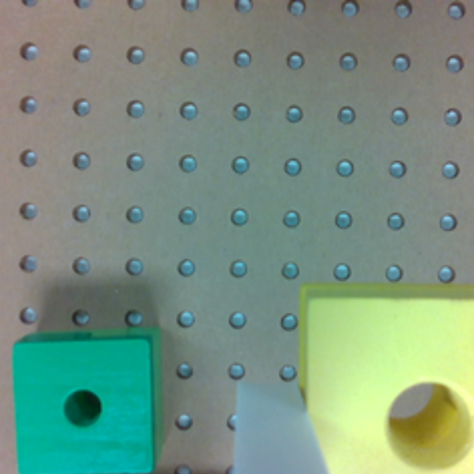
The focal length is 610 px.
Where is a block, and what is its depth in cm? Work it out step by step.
Location: (87, 388)
Opposite edges: (14, 404), (162, 399)
Size in pixels = sqrt((162 - 14)^2 + (404 - 399)^2) = 148 px
True size ≈ 6.3 cm
Distance from the camera = focal length * true size / size in pixels = 610 * 6.3 / 148 = 26.0 cm
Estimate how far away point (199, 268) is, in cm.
29.5
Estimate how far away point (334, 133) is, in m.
0.29
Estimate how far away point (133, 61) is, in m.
0.29
